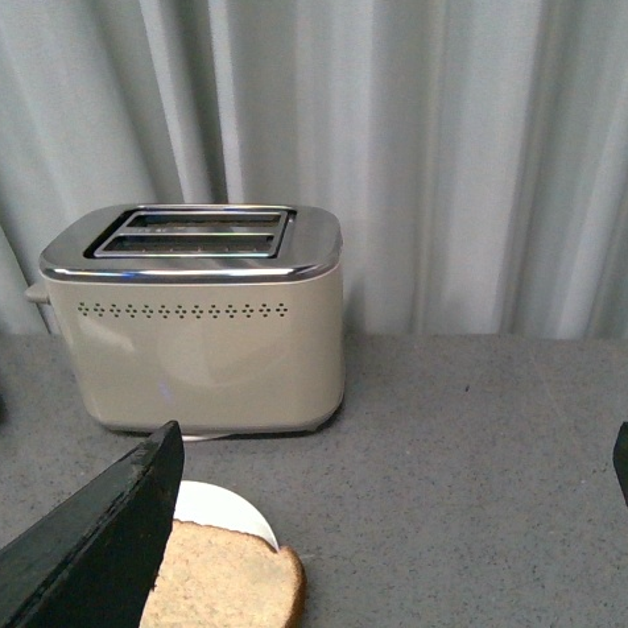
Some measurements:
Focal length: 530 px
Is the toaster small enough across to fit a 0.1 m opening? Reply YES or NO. NO.
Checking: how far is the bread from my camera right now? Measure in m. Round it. 0.34
